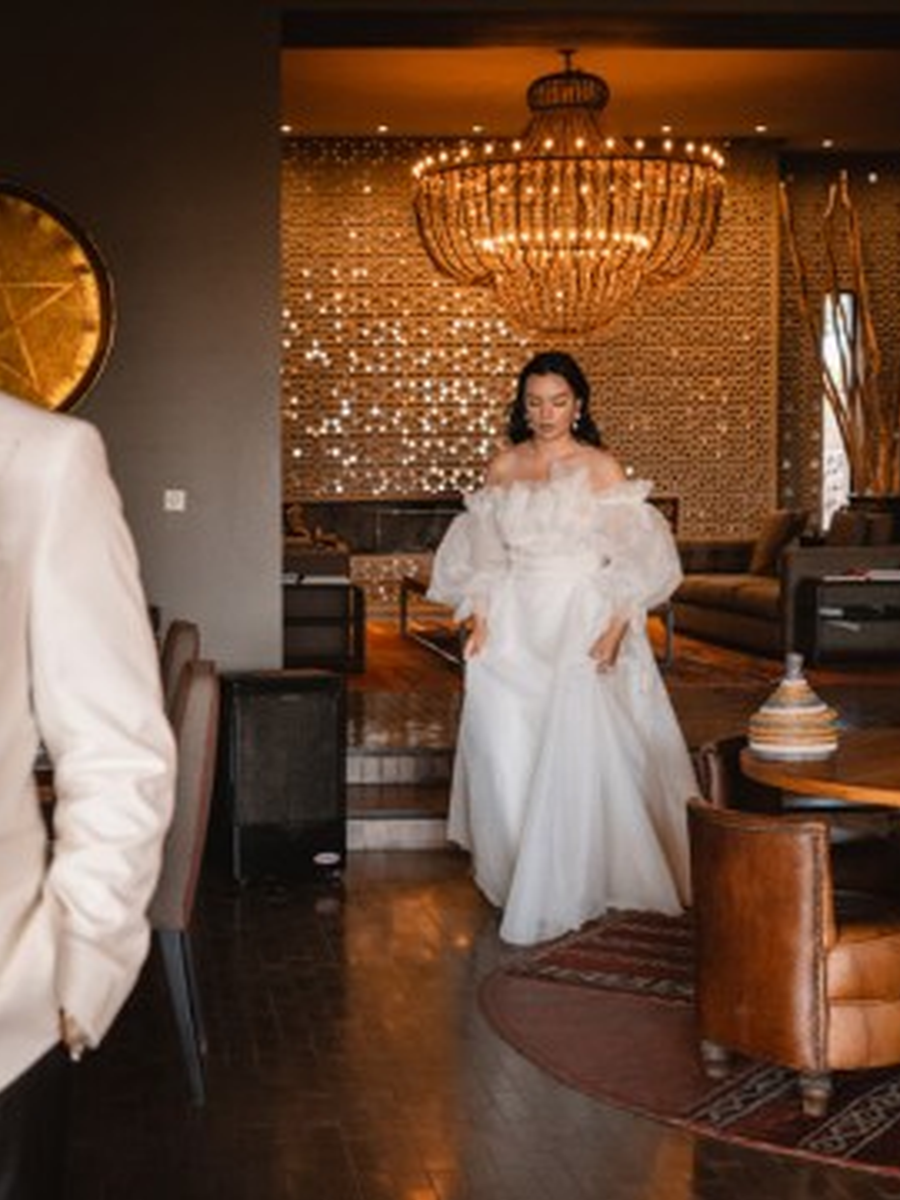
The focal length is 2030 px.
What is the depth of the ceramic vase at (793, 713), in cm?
544.1
